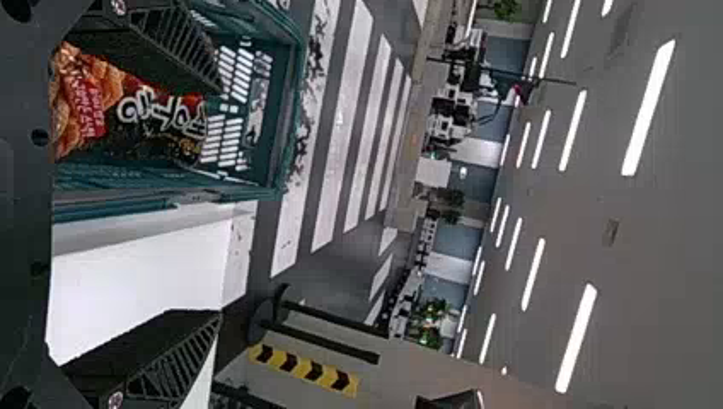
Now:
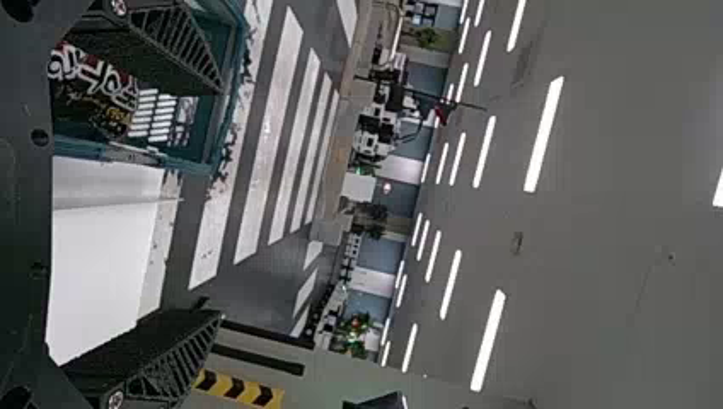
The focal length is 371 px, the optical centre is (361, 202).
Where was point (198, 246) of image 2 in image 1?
[278, 236]
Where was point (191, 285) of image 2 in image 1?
[273, 273]
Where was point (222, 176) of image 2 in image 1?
[298, 169]
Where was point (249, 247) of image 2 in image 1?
[325, 236]
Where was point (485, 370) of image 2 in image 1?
[571, 371]
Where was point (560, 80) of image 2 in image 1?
[670, 46]
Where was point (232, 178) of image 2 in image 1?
[308, 170]
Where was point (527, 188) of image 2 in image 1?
[625, 171]
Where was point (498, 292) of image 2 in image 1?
[588, 286]
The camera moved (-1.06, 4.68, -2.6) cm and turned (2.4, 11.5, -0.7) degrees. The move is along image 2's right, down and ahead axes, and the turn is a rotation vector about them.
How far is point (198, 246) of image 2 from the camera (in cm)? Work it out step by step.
In image 1: (278, 236)
Lens distortion: small
Without the rotation = (278, 236) rotated by (-2.4, -11.5, 0.7) degrees = (194, 253)
Parallax in y = 253 - 246 = 7 px, too small to triangulate
Estimated depth ~ 249.6 cm
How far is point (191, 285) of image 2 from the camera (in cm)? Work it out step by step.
In image 1: (273, 273)
Lens distortion: small
Without the rotation = (273, 273) rotated by (-2.4, -11.5, 0.7) degrees = (187, 293)
Parallax in y = 293 - 285 = 8 px, too small to triangulate
Estimated depth ~ 252.1 cm
